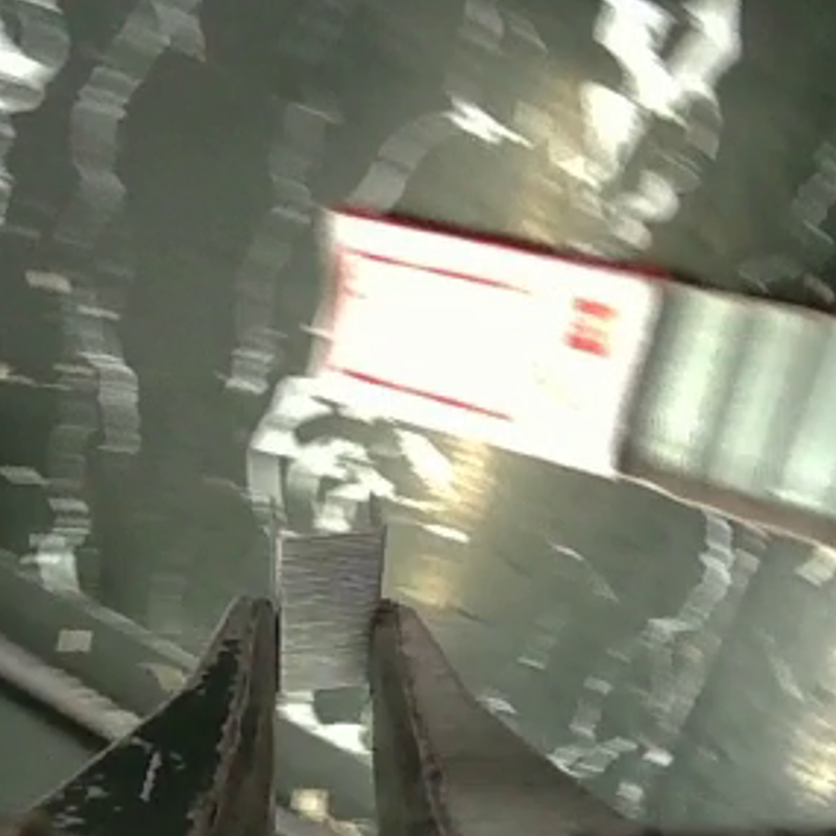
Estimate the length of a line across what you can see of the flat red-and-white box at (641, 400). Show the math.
Real size ~ 3.9 cm
Edges: (620, 477), (675, 282)
Apparent size = sqrt((675 - 620)**2 + (477 - 282)**2) = 203 px
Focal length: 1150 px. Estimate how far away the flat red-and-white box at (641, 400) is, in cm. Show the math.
Distance from the camera = focal length * real size / apparent size = 1150 * 3.9 / 203 = 22.1 cm
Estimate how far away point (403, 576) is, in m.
0.266
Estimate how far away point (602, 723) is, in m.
0.250
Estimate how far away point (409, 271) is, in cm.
23.6
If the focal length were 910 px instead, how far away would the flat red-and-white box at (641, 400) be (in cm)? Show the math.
Distance from the camera = focal length * real size / apparent size = 910 * 3.9 / 203 = 17.5 cm
